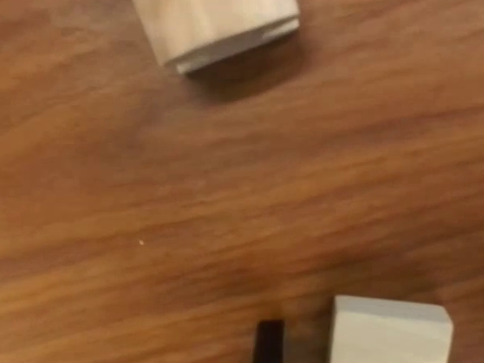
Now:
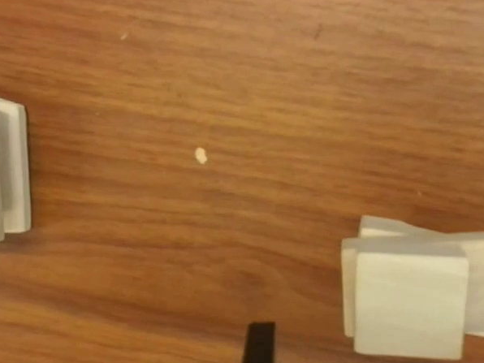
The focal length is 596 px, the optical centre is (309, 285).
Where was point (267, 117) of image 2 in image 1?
out of view
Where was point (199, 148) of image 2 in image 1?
out of view
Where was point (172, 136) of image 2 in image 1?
out of view
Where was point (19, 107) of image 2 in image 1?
out of view
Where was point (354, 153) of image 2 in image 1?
out of view
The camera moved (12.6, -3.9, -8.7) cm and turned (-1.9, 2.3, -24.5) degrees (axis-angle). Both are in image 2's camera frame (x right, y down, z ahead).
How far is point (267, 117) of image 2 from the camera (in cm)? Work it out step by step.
Match in image 1: out of view, so can't triangulate
Depth by eye ≈ 21.4 cm
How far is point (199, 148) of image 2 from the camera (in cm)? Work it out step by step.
Match in image 1: out of view, so can't triangulate
Depth by eye ≈ 22.0 cm
